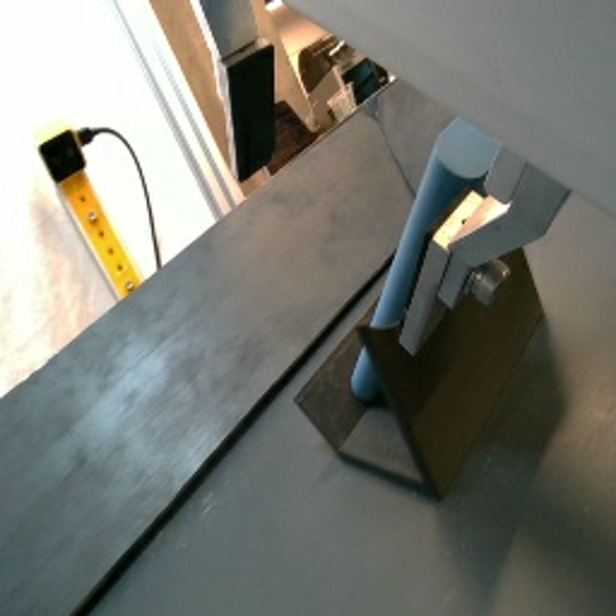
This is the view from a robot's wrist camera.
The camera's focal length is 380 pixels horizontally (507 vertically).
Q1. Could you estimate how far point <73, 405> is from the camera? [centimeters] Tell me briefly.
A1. That's 37.9 cm.

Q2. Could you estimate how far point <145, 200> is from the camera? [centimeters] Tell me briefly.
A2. That's 55.4 cm.

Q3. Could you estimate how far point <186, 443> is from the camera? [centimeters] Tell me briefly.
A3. That's 35.4 cm.

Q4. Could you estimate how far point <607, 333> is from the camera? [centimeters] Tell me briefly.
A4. That's 18.7 cm.

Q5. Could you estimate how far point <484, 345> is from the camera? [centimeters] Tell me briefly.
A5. That's 19.8 cm.

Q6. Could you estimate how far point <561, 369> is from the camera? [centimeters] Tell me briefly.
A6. That's 18.8 cm.

